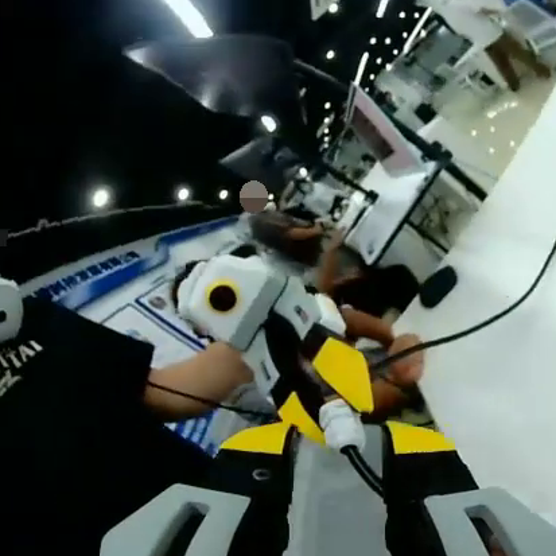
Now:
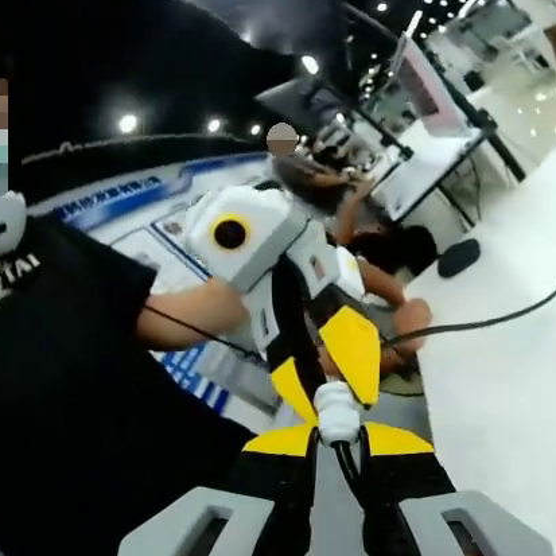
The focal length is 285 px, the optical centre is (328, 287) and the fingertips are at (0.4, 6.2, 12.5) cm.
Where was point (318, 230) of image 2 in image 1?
[297, 283]
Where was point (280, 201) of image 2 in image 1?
[261, 264]
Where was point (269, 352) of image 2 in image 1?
[274, 394]
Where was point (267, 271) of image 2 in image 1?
[259, 327]
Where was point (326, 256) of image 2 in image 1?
[307, 303]
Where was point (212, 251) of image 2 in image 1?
[209, 315]
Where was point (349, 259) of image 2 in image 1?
[328, 302]
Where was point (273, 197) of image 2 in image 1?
[255, 261]
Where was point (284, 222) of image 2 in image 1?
[268, 282]
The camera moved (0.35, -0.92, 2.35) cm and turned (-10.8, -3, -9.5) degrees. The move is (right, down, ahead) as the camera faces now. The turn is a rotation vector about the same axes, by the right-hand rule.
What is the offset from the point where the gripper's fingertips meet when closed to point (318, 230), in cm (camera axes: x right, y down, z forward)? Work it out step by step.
Same point in image 1: (297, 283)
Lens distortion: small
With the camera's turn undone = (297, 283) rotated by (10.8, 3, 9.5) degrees = (317, 225)
Parallax in y = 225 - 230 = -5 px, too small to triangulate
Depth ≈ 19.2 cm
Right of the camera = (x - centre x) · depth / focal length = (318 - 328) · 19.2 / 285 = -0.7 cm
Down from the camera = (y - centre y) · depth / focal length = (230 - 287) · 19.2 / 285 = -3.8 cm
Offset = (right, down, depth) - fingertips = (-0.7, -3.8, 19.2) - (0.4, 6.2, 12.5) = (-1.1, -10.0, 6.7) cm
If I closed now, would that point be between the fingertips? no
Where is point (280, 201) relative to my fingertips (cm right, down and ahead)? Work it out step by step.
Same point in image 1: (261, 264)
Lens distortion: small
With the camera's turn undone = (261, 264) rotated by (10.8, 3, 9.5) degrees = (284, 199)
Parallax in x = 284 - 280 = 4 px, too small to triangulate
Depth ≈ 18.5 cm
Right of the camera ≈ -3.2 cm
Down from the camera ≈ -5.8 cm
Offset = (right, down, depth) - fingertips = (-3.2, -5.8, 18.5) - (0.4, 6.2, 12.5) = (-3.6, -12.0, 6.0) cm
If I closed now, would that point be between the fingertips? no
